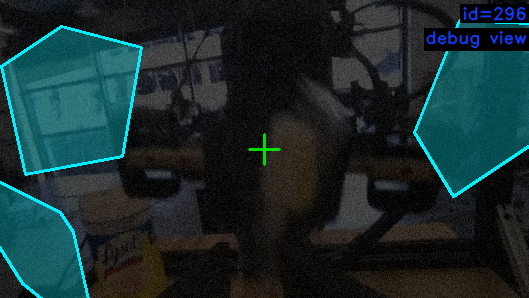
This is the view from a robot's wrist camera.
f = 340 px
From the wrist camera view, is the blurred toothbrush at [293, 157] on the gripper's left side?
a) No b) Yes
a) No
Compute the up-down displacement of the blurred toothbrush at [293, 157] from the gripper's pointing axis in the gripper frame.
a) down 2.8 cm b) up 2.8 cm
b) up 2.8 cm
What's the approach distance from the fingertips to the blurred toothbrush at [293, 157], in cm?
1.3 cm
